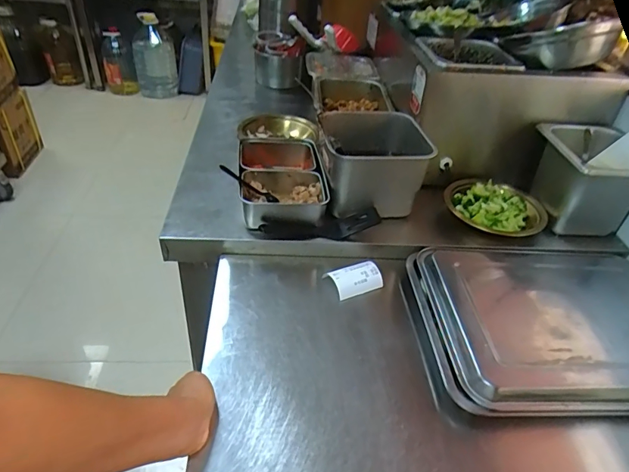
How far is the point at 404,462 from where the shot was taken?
0.468 m

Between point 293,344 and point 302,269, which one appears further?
point 302,269

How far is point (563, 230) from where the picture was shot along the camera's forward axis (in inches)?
30.49

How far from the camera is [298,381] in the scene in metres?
0.545

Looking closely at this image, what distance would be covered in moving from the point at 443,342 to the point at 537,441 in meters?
0.152

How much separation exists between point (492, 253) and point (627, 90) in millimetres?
379

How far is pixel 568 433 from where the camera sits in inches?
20.12

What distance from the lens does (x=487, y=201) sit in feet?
2.526

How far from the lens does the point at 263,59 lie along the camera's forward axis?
120.9 centimetres

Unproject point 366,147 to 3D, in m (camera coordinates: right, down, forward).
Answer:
(0.095, -0.160, 0.810)

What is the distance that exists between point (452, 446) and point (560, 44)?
0.680 m

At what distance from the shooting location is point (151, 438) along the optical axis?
15.52 inches

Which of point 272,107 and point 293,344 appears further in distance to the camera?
point 272,107

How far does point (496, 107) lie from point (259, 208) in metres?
0.466

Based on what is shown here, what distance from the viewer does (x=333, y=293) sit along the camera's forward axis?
65.3 centimetres

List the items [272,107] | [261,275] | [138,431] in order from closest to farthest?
1. [138,431]
2. [261,275]
3. [272,107]

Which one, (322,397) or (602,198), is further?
(602,198)

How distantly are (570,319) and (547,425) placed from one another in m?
0.166

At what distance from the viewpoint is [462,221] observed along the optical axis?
2.687 ft

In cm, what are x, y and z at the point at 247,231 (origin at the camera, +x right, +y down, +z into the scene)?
(-10.9, -0.7, 72.3)

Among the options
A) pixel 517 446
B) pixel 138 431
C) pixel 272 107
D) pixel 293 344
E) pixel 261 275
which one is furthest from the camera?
pixel 272 107

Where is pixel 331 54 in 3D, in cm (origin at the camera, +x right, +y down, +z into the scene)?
(4.5, -46.8, 117.0)

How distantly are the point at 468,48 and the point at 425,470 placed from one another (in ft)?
2.511
